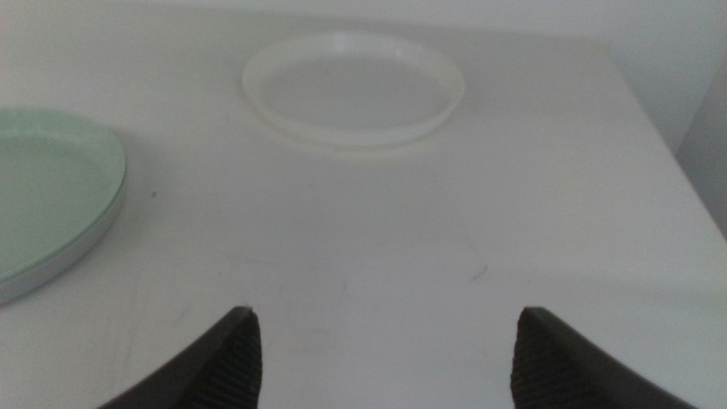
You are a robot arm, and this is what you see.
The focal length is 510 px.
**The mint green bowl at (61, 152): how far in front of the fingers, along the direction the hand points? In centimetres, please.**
25.8 cm

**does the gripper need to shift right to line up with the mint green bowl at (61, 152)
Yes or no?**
No

